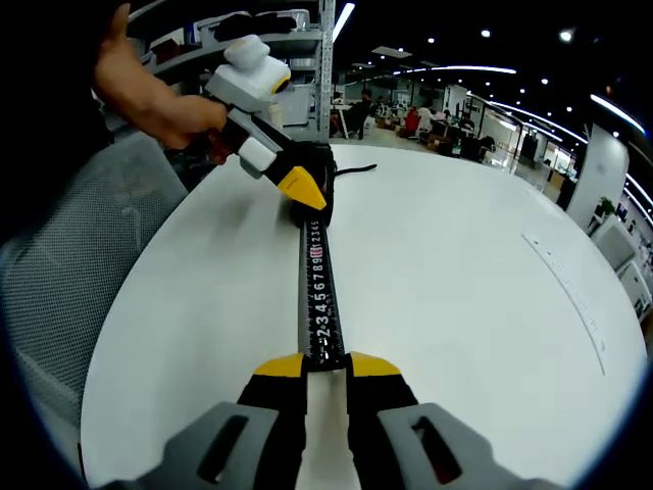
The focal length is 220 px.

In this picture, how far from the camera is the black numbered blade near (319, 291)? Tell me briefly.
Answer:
Roughly 0.16 meters from the viewpoint.
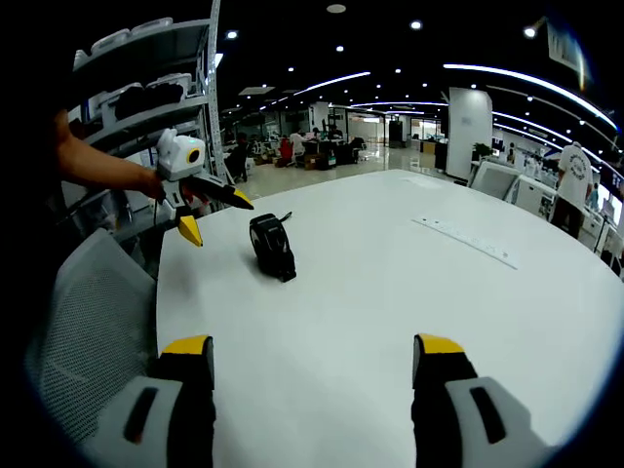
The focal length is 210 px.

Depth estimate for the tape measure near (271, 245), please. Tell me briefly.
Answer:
0.30 meters from the camera.
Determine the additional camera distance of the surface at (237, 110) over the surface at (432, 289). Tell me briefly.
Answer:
4.57 meters, approximately.
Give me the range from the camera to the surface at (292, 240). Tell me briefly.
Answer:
0.42 meters.
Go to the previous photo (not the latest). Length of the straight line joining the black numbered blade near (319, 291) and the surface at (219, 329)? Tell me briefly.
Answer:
Roughly 0.08 meters in a straight line.
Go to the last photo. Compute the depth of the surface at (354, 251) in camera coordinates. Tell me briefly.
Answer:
Looks like 0.37 meters.
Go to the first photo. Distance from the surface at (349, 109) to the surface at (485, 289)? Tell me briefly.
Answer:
About 4.22 meters apart.
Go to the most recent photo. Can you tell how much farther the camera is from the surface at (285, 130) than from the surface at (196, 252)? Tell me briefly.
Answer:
4.93 meters.
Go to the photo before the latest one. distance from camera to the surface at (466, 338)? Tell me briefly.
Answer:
0.14 meters, roughly.
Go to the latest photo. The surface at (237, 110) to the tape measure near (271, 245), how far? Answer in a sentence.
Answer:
It comes to 6.30 meters.
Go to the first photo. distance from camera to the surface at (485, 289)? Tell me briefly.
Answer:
About 0.18 meters.
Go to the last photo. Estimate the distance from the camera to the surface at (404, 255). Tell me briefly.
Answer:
Depth: 0.35 meters.
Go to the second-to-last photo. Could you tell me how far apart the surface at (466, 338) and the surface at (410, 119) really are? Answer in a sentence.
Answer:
They're about 5.09 meters apart.
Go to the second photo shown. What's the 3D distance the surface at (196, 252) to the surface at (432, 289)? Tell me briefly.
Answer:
About 0.46 meters apart.
